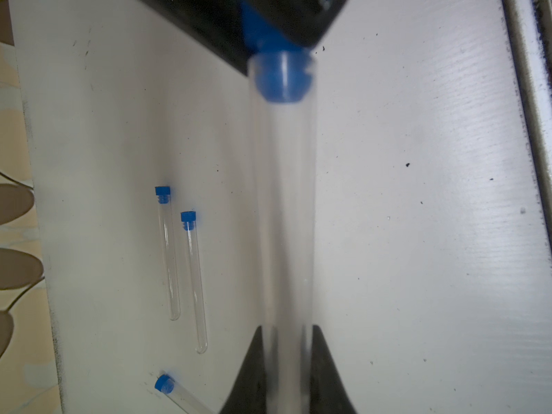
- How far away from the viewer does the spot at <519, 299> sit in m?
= 0.159
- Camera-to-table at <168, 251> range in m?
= 0.312
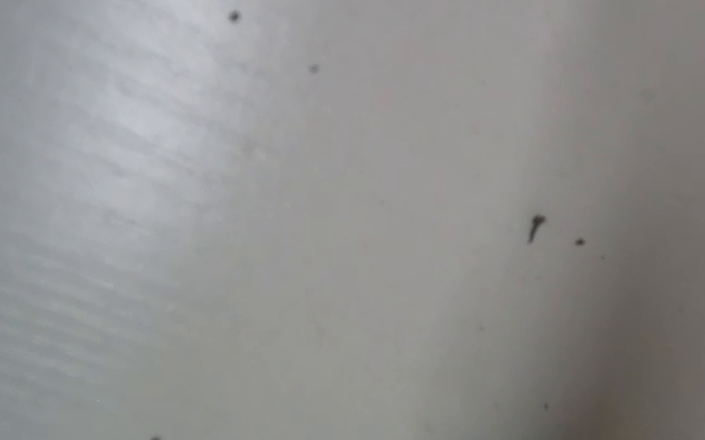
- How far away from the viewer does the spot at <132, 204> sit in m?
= 0.085
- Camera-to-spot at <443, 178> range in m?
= 0.079
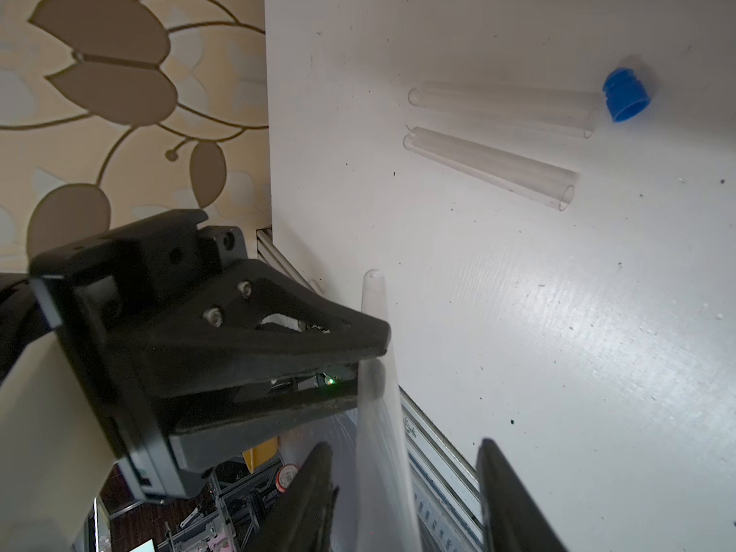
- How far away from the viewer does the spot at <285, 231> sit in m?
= 0.551
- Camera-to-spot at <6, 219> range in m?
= 0.489
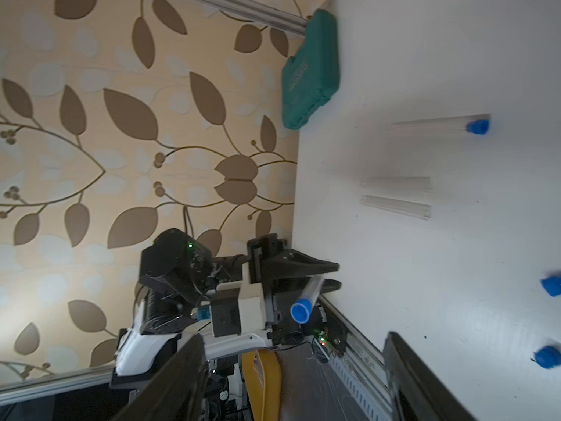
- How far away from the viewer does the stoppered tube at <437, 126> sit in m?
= 0.339
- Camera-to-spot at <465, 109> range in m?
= 0.305
